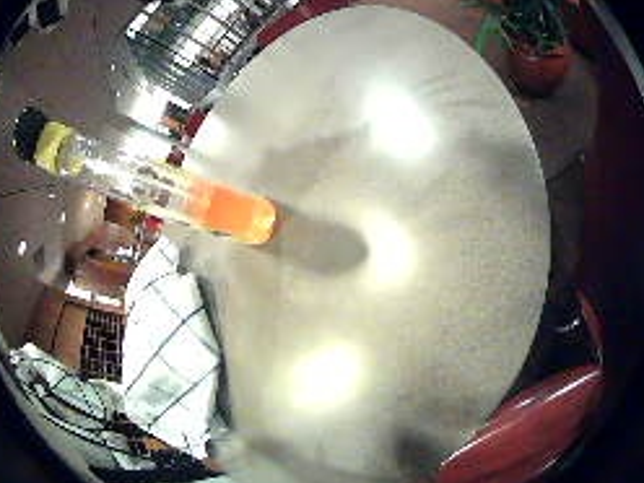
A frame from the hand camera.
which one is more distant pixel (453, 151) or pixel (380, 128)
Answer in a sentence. The more distant is pixel (380, 128).
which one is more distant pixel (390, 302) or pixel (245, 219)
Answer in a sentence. The more distant is pixel (245, 219).
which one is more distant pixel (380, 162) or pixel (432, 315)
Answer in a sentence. The more distant is pixel (380, 162).
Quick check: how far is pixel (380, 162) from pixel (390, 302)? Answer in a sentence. I get 3.1 in.
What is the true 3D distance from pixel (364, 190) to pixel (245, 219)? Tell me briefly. Just about 3.3 in.
